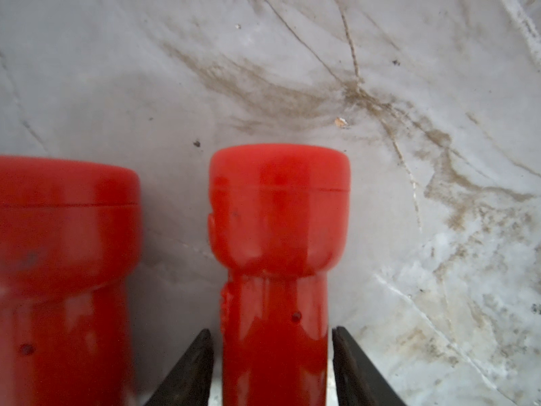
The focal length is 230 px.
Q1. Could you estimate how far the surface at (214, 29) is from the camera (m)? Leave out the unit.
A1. 0.099

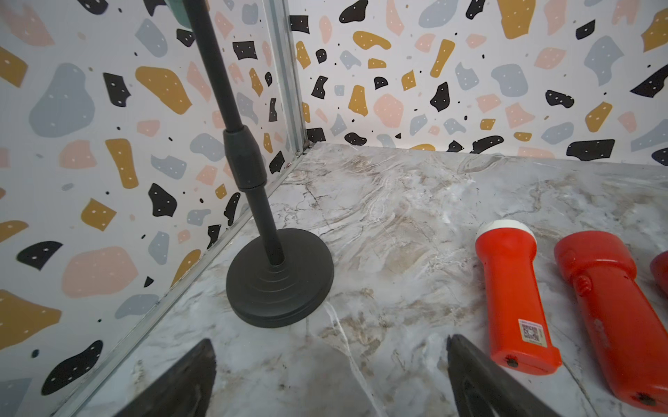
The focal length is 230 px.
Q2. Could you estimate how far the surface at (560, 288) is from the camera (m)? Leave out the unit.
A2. 0.212

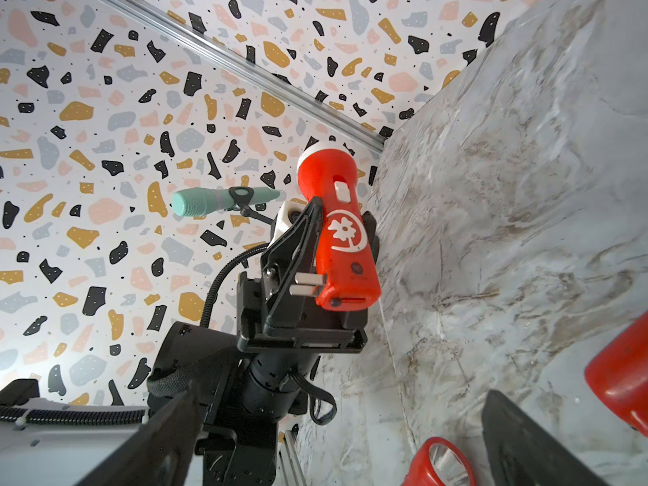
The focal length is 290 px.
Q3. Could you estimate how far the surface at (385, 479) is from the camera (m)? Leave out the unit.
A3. 0.325

